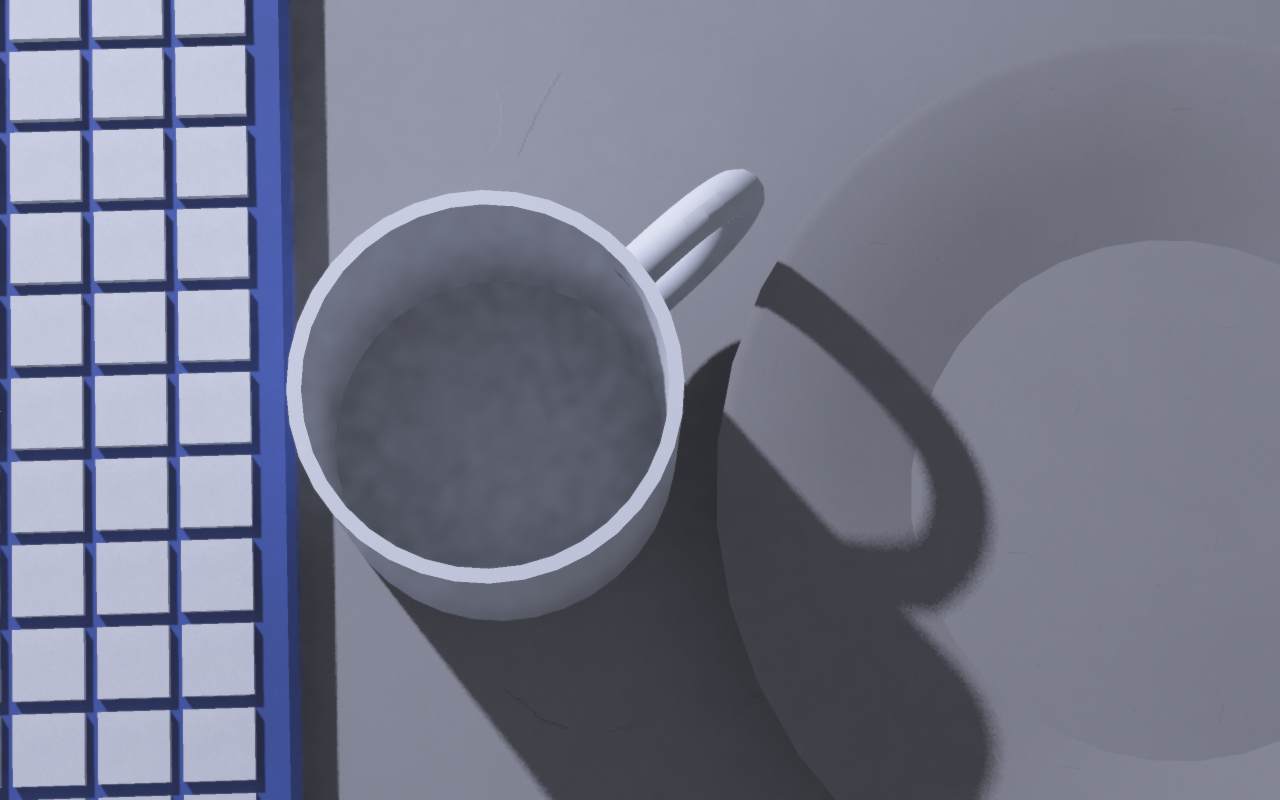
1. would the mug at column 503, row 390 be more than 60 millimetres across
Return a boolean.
True
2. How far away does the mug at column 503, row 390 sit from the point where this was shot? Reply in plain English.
792 millimetres, roughly.
